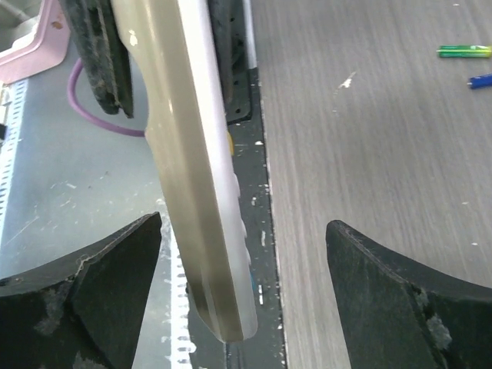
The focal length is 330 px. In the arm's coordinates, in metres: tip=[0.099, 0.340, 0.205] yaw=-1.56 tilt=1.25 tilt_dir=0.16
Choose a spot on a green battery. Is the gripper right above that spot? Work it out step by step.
Green battery: pixel (449, 50)
Spot straight below the gripper: (241, 223)
Offset right in the image ≈ 0.135 m
Offset up in the image ≈ 0.194 m
Image right, in the arm's axes = (cos(yaw), sin(yaw)) = (cos(-1.56), sin(-1.56)) = (0.011, -1.000)
Image up, in the arm's axes = (-sin(yaw), cos(yaw)) = (1.000, 0.011)
Move = offset right * image right + offset up * image up = 0.135 * (0.011, -1.000) + 0.194 * (1.000, 0.011) = (0.195, -0.133) m
Target = tip + move = (0.099, 0.340) + (0.195, -0.133) = (0.294, 0.207) m
Length of the move = sqrt(0.195^2 + (-0.133)^2) = 0.236 m
Lined up (within 0.02 m)? 0.236 >= 0.02, so no
